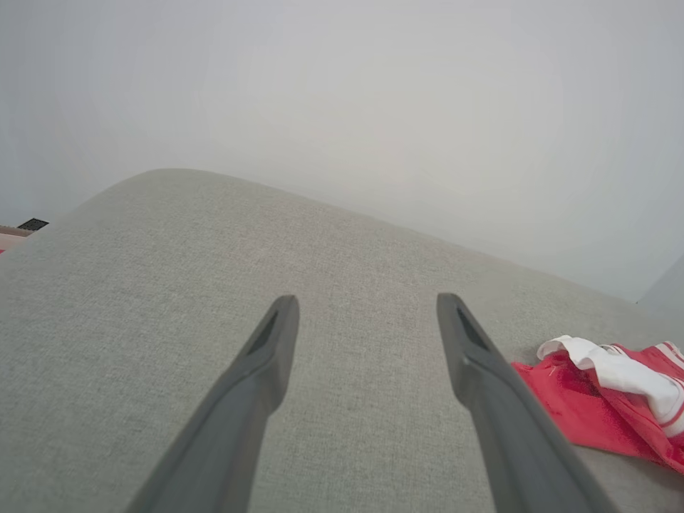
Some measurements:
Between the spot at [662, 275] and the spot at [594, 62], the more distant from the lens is the spot at [662, 275].
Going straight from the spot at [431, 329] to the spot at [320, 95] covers 43.5 cm.
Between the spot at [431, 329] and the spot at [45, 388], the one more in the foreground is the spot at [45, 388].
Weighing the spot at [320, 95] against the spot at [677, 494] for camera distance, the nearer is the spot at [677, 494].
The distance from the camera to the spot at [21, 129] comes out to 65.5 cm.
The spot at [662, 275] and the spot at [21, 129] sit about 134.4 cm from each other.
